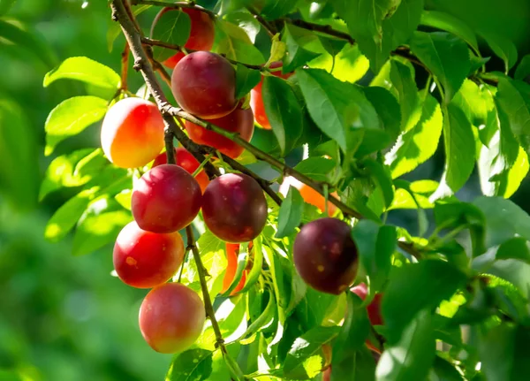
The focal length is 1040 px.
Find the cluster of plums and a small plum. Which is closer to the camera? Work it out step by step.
Cluster of plums: pixel (196, 194), depth ≈ 47.8 cm
Small plum: pixel (326, 255), depth ≈ 40.9 cm
Compare the depths: 40.9 < 47.8
Answer: small plum
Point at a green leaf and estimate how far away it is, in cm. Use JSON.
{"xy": [456, 150], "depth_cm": 58.7}
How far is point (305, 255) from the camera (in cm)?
41.8
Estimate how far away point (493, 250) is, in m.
0.38
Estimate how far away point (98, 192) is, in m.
0.64
